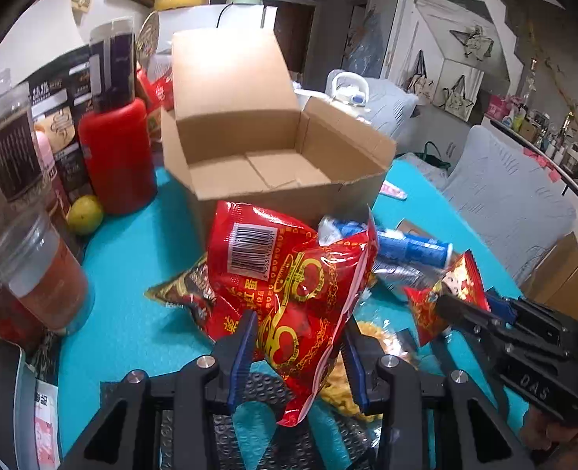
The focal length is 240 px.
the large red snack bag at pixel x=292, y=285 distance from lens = 101 millimeters.
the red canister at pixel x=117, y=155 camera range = 229 millimeters.
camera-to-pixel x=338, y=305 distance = 89 millimeters.
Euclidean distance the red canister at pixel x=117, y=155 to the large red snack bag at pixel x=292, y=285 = 275 millimeters.
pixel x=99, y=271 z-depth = 213 millimeters.
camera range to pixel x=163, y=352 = 167 millimeters.
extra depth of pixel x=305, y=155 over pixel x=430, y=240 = 235 millimeters.
